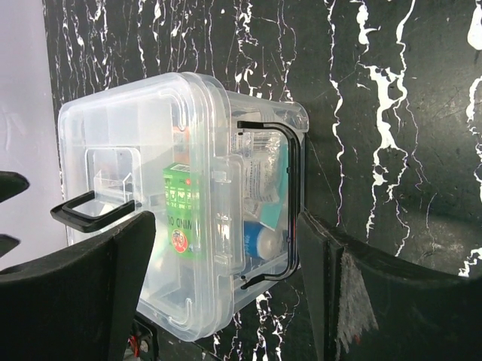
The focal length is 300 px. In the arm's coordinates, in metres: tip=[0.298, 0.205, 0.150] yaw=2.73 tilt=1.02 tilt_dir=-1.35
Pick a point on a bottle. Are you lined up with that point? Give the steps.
Bottle: at (263, 242)
Where the gripper would land if it went straight down: (294, 200)
Gap right in the picture ~ -0.057 m
Gap up in the picture ~ -0.051 m
Picture right, in the arm's axes = (cos(yaw), sin(yaw)) = (cos(2.73), sin(2.73)) = (-0.916, 0.400)
Picture up, in the arm's axes = (-sin(yaw), cos(yaw)) = (-0.400, -0.916)
Move = gap right * picture right + gap up * picture up = -0.057 * (-0.916, 0.400) + (-0.051) * (-0.400, -0.916) = (0.073, 0.024) m
Target = tip + move = (0.298, 0.205) + (0.073, 0.024) = (0.371, 0.229) m
Distance to move = sqrt(0.073**2 + 0.024**2) = 0.077 m
Lined up (within 0.02 m)? 0.077 >= 0.02, so no
